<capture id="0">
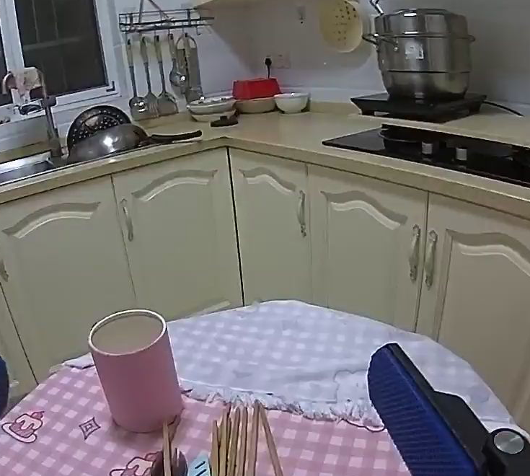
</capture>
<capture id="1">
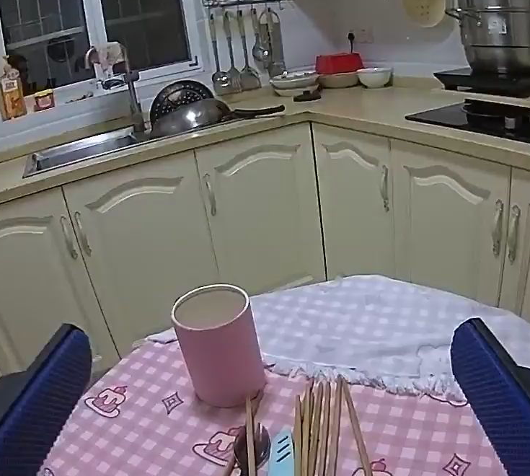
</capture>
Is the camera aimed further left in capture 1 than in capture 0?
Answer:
Yes.
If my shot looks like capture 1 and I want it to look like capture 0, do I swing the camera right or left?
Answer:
Right.
